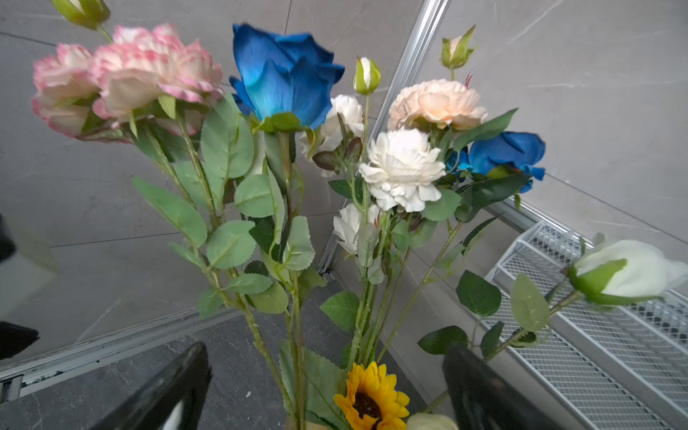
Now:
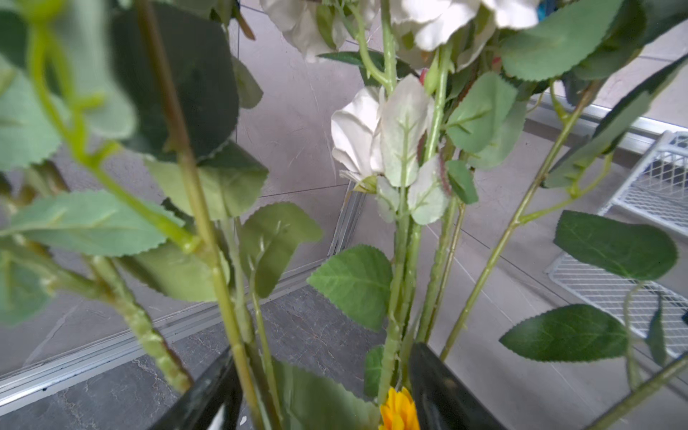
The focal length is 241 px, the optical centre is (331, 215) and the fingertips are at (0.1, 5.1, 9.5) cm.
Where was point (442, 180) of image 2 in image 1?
[382, 266]
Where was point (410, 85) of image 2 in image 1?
[370, 226]
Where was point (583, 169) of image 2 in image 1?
[452, 260]
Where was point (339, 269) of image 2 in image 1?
[334, 303]
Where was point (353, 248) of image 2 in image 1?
[342, 293]
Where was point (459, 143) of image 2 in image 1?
[396, 240]
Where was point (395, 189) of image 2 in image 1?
[362, 266]
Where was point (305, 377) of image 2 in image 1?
[310, 354]
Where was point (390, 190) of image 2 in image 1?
[360, 265]
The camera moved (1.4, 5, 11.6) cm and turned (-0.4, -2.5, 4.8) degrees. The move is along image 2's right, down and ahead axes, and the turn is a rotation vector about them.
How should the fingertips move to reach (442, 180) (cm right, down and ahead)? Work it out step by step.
Same point in image 1: (382, 266)
Lens distortion: small, but non-square pixels can throw off triangulation
Estimated depth ≈ 9.7 cm
Right of the camera = (x - centre x) * depth / focal length = (442 - 331) * 9.7 / 241 = 4.5 cm
Down from the camera = (y - centre y) * depth / focal length = (180 - 215) * 9.7 / 241 = -1.4 cm
From the fingertips = (right, down, depth) - fingertips = (4.5, -1.4, 9.7) - (0.1, 5.1, 9.5) = (4.4, -6.5, 0.2) cm
Between the fingers? no
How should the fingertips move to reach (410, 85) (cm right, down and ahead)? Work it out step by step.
Same point in image 1: (370, 226)
Lens distortion: small, but non-square pixels can throw off triangulation
Estimated depth ≈ 9.1 cm
Right of the camera ≈ 3.0 cm
Down from the camera ≈ -4.6 cm
From the fingertips = (right, down, depth) - fingertips = (3.0, -4.6, 9.1) - (0.1, 5.1, 9.5) = (2.9, -9.7, -0.4) cm
Between the fingers? no
